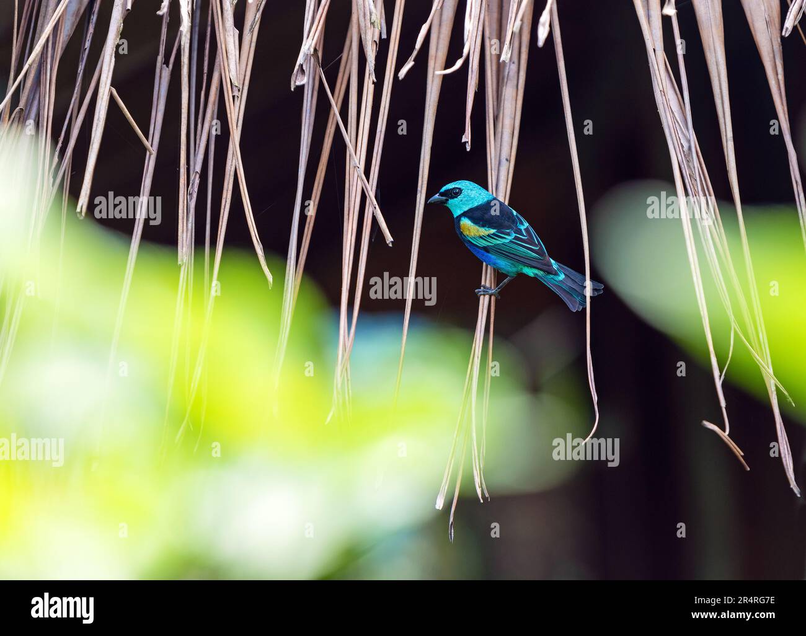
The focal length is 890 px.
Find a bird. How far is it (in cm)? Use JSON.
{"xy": [508, 243], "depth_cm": 57.8}
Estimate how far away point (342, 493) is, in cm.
60.7
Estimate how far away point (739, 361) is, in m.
0.593
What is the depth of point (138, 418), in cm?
60.1
